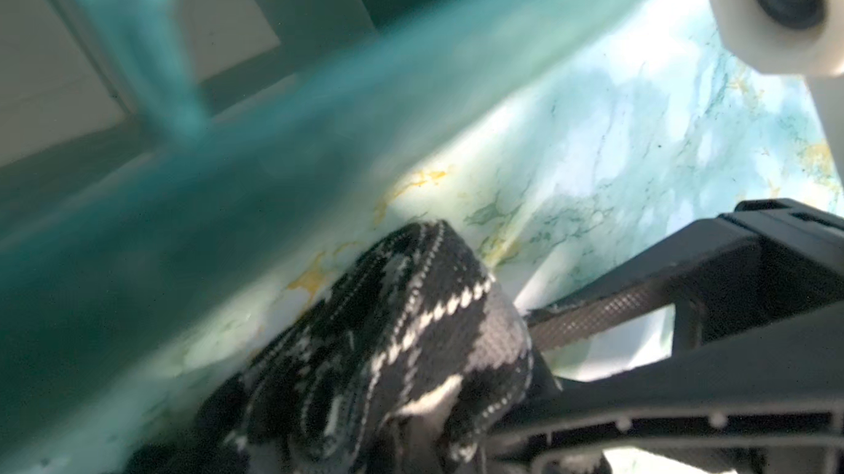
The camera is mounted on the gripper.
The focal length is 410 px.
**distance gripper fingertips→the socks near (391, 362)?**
~2.8 cm

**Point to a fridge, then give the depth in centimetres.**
I don't see a fridge.

